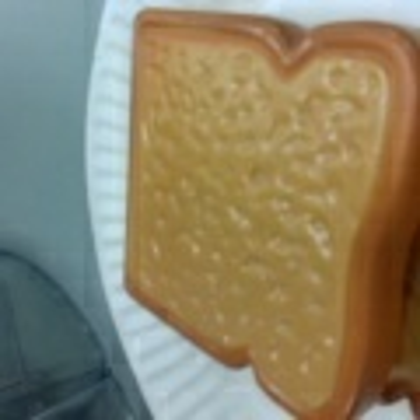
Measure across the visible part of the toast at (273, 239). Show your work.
Real span ≈ 8.1 cm
Edges: (273, 19), (273, 397)
Span in pixels = 397 − 19 = 378 px
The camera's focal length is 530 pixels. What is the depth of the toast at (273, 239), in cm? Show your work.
Distance = focal length × real span ÷ span in pixels = 530 × 8.1 ÷ 378 = 11.4 cm
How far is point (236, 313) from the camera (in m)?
0.125
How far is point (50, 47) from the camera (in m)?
0.239
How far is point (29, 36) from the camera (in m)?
0.248
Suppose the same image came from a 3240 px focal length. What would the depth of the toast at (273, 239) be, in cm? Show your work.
Distance = focal length × real span ÷ span in pixels = 3240 × 8.1 ÷ 378 = 69.4 cm
